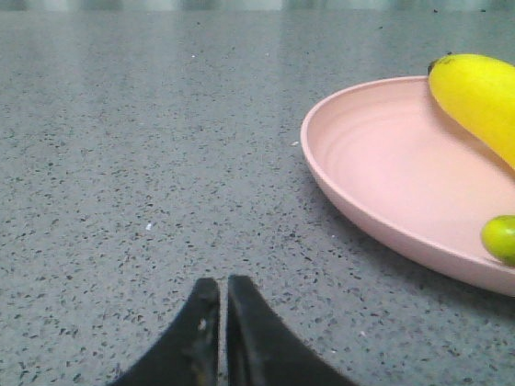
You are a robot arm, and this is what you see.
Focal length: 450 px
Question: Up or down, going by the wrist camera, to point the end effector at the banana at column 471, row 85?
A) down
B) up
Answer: B

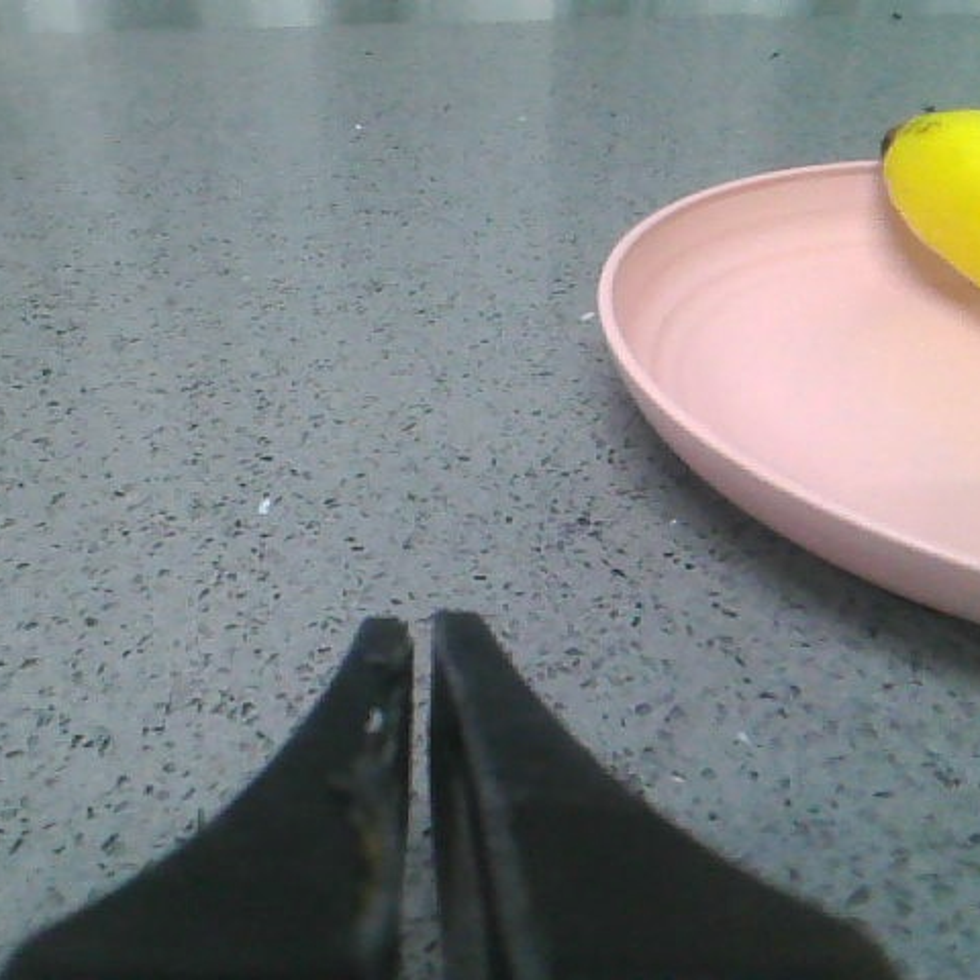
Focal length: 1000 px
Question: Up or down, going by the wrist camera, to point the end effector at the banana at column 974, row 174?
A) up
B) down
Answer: A

